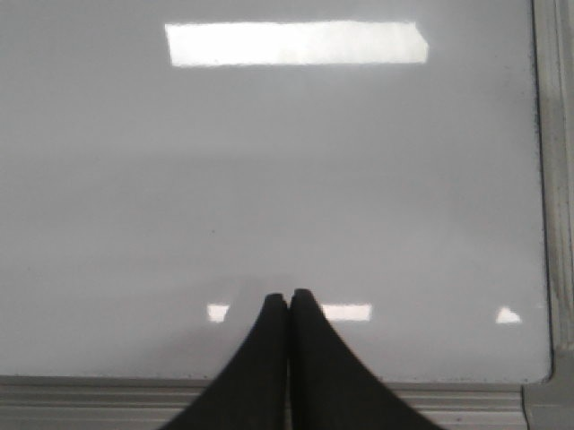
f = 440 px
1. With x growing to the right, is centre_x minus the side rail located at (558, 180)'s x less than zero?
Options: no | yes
yes
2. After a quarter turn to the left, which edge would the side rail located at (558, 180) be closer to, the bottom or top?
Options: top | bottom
top
